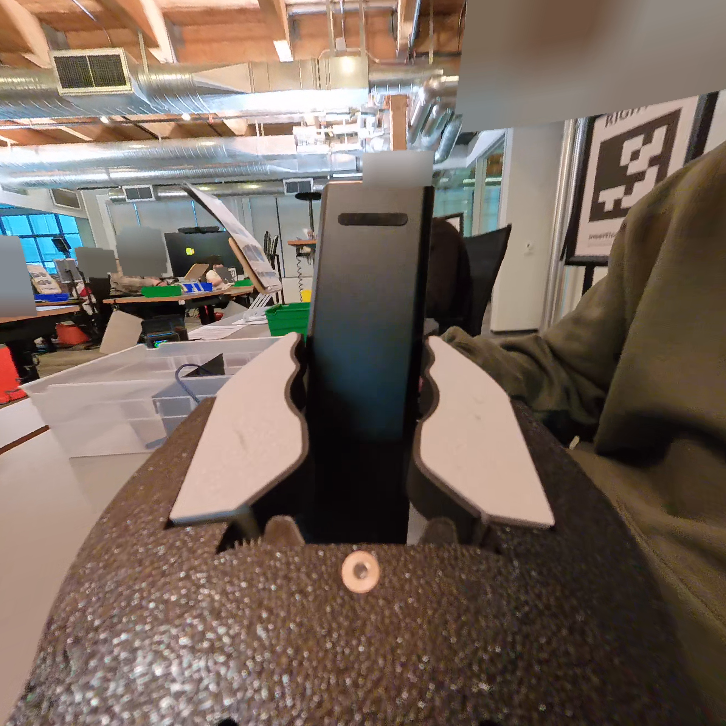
Give the depth of the olive sleeve at (648,353) relative to the camera. (Unit: inches) Roughly is fine.

~10 in

What distance separates the green bin at (289,316) from the camera in inches? Roughly is fine.

~32 in

From the camera, how far is the black USB hub at (369,294) in inches? Roughly is fine.

~5 in

